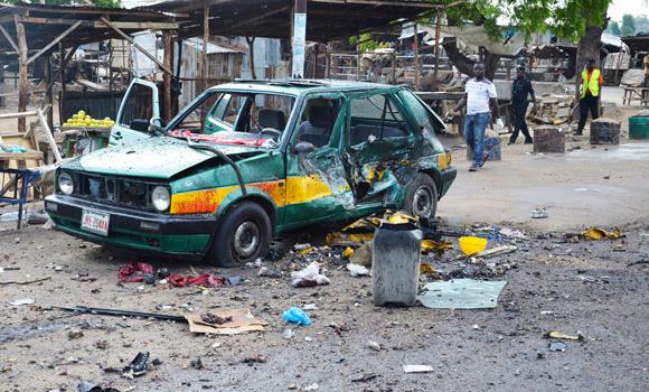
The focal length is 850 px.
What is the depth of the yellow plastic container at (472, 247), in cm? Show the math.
Endpoints: (458, 244), (487, 244)
Real size: about 27.1 cm
Apparent size = 487 - 458 = 29 px
Distance from the camera = focal length * real size / apparent size = 850 * 27.1 / 29 = 794.3 cm
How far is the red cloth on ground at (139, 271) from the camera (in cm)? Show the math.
Endpoints: (117, 272), (156, 273)
Real size: about 31.9 cm
Apparent size = sqrt((156 - 117)^2 + (273 - 272)^2) = 39 px
Distance from the camera = focal length * real size / apparent size = 850 * 31.9 / 39 = 695.3 cm
